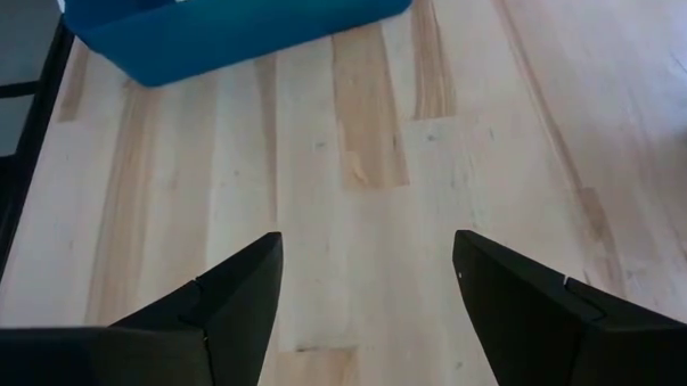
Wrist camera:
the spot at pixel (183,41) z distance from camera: 0.261 m
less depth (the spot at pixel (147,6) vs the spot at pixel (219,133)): The spot at pixel (219,133)
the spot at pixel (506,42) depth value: 0.276 m
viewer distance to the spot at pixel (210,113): 0.281 m
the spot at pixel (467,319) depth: 0.203 m
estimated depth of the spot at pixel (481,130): 0.249 m
